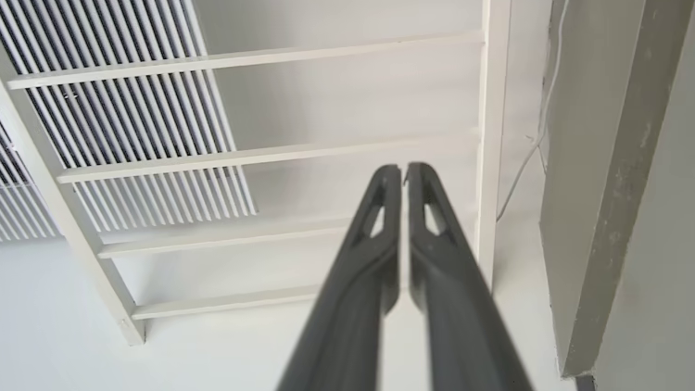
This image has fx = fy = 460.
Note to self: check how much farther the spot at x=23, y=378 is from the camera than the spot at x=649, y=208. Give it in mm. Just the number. 440
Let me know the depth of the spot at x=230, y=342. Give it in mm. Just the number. 1161
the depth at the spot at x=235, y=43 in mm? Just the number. 1000
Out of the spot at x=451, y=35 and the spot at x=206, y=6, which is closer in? spot at x=451, y=35
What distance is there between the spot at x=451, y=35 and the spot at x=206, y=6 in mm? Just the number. 540
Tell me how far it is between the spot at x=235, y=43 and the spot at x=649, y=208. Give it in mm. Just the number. 891
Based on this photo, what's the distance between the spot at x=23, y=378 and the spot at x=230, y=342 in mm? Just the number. 508
